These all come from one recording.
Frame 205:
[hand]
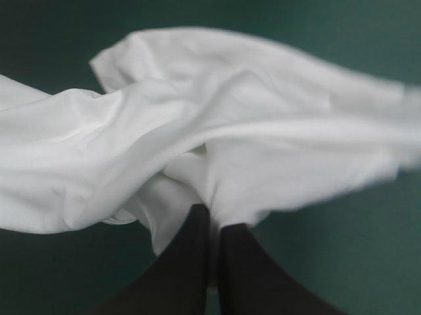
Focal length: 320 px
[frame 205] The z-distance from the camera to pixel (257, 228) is 324 millimeters.
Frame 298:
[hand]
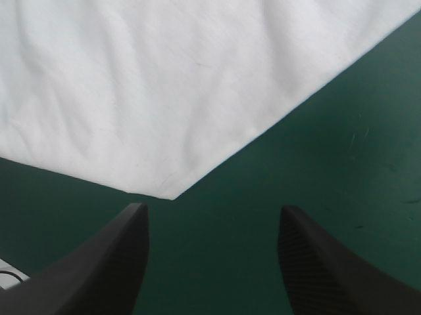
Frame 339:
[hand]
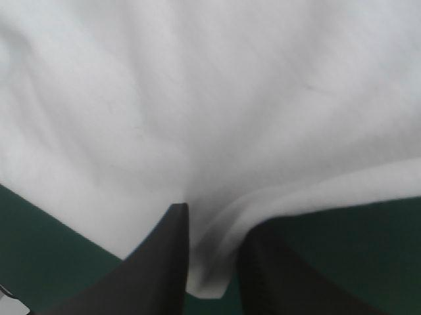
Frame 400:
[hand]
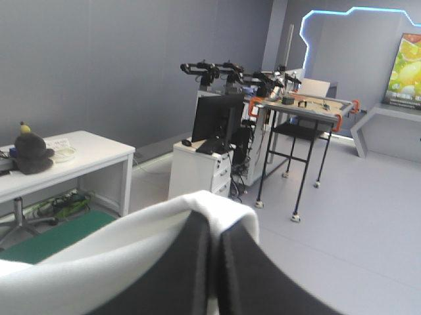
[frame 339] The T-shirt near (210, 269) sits 123 millimeters from the camera.
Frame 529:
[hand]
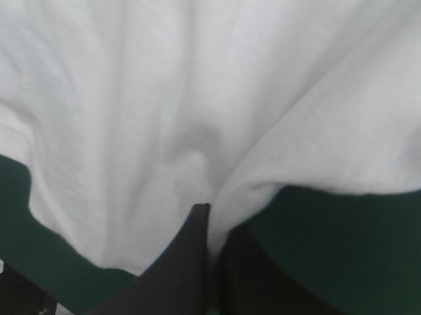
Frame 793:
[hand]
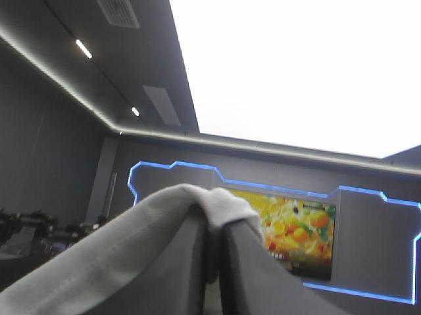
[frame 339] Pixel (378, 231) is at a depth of 98 millimeters.
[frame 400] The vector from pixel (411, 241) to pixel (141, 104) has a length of 2776 millimeters.
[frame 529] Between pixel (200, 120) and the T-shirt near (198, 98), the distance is 8 millimeters.
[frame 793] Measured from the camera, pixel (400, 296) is 4266 millimeters away.
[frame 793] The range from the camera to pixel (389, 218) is 4668 millimeters.
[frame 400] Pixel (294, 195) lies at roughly 3279 millimeters from the camera.
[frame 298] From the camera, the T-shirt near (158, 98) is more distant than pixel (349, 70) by 44 millimeters.
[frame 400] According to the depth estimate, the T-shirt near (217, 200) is 112 millimeters from the camera.
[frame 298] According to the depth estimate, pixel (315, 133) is 187 millimeters from the camera.
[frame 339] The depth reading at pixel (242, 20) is 94 millimeters.
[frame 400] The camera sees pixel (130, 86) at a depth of 3210 millimeters.
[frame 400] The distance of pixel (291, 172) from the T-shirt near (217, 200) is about 3899 millimeters.
